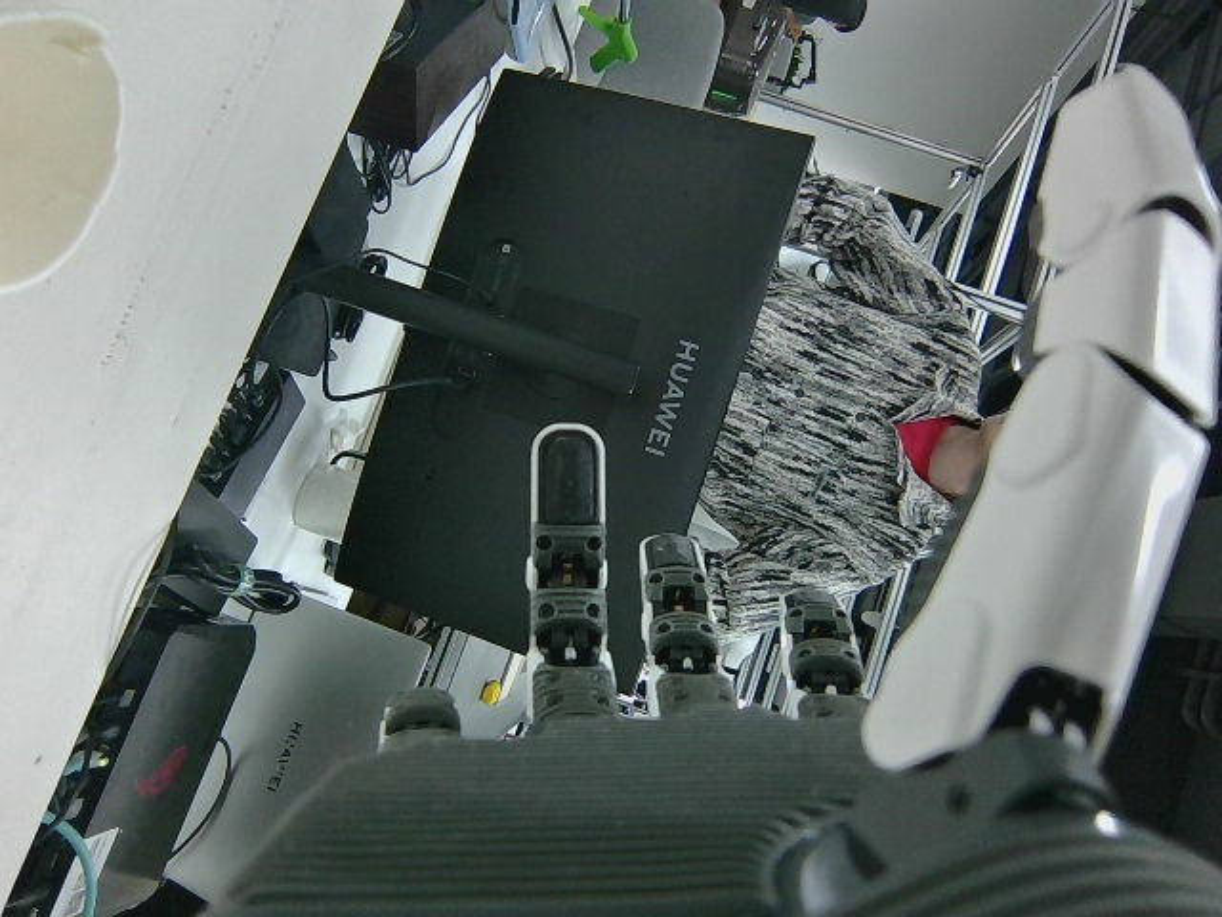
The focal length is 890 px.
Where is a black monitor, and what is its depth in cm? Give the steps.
Location: (613, 230)
Opposite edges: (434, 618), (609, 92)
Size in the image = √((609 - 434)² + (618 - 92)²) = 554 px
Physical size ≈ 52.0 cm
Depth = focal length × physical size / size in the image = 890 × 52.0 / 554 = 83.5 cm
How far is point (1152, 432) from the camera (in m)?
0.087
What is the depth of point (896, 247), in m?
1.440
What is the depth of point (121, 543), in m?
0.553
